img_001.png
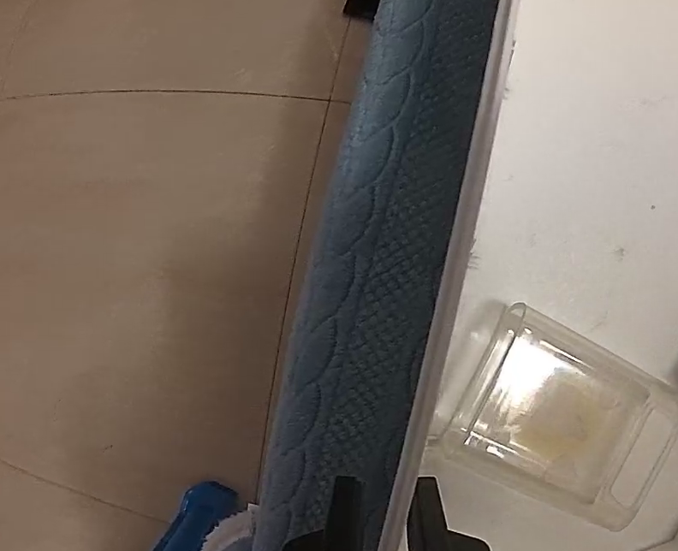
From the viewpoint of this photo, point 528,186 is 16.2 cm away.
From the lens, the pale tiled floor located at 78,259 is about 93.0 cm away.
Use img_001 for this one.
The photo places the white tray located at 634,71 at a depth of 16.0 cm.
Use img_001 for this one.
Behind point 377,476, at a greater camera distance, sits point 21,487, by 75.6 cm.
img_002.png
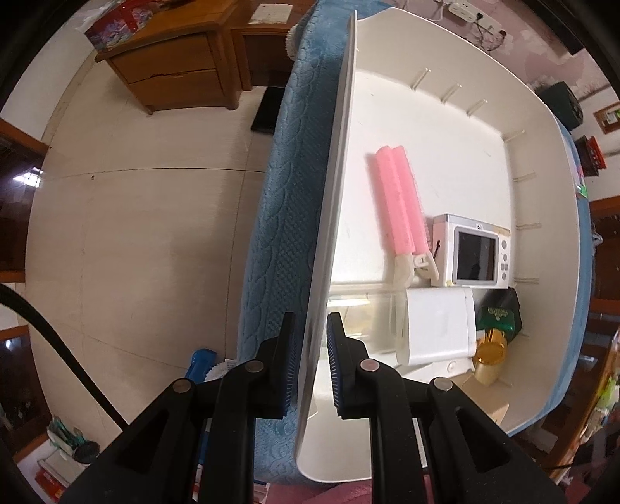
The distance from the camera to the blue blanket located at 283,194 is 17.4 cm.
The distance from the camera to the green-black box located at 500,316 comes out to 15.2 cm.
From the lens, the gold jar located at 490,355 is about 14.7 cm away.
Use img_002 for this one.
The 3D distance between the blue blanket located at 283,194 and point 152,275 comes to 89.4 cm.
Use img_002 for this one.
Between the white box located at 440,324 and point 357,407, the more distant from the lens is the white box located at 440,324.
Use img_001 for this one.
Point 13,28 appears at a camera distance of 102.5 cm.
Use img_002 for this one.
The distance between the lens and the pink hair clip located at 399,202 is 15.6 cm.
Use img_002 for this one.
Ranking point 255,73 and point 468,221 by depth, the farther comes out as point 255,73.
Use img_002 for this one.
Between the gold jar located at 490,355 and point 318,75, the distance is 29.9 cm.
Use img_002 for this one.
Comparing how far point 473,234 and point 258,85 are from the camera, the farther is point 258,85.
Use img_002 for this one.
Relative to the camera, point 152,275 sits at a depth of 80.3 cm.
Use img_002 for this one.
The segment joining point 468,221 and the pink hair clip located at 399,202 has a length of 6.5 cm.
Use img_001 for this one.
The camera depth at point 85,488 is 89.3 cm.
